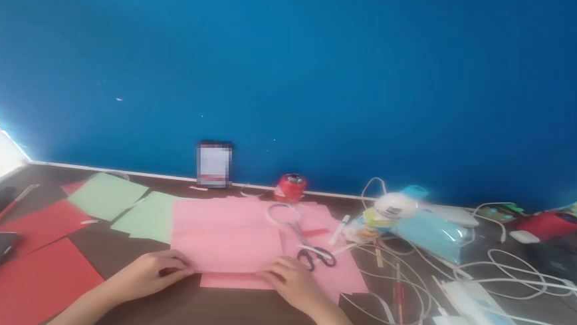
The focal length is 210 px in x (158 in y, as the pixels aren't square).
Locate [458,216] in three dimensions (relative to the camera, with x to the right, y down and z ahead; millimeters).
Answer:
(438, 197, 643)

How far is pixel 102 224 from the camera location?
0.335 m

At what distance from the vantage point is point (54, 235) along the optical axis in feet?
0.934

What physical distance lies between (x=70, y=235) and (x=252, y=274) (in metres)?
0.352

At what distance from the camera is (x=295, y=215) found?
49.9 centimetres

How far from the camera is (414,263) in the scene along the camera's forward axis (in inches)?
18.33

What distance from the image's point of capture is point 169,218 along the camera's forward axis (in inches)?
15.22

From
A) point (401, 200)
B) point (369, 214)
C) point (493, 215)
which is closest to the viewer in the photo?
point (401, 200)

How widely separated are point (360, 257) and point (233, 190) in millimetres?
347

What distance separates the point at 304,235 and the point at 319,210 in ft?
0.390

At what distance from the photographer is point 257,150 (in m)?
0.986

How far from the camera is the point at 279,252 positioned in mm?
383

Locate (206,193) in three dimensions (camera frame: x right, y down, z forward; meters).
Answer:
(-0.207, 0.102, 0.500)

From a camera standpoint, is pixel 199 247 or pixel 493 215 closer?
pixel 199 247

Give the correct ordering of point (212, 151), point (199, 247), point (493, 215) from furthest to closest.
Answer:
point (493, 215) > point (212, 151) > point (199, 247)

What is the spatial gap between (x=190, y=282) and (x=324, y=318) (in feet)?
0.704

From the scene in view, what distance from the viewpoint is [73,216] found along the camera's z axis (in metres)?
0.330

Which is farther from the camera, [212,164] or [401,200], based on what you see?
[212,164]

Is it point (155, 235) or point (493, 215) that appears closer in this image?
point (155, 235)

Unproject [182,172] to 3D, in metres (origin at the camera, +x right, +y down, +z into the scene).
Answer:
(-0.329, 0.035, 0.618)

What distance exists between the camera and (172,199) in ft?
1.454

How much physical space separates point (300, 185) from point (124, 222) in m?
0.400

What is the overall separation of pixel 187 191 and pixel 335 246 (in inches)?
14.98
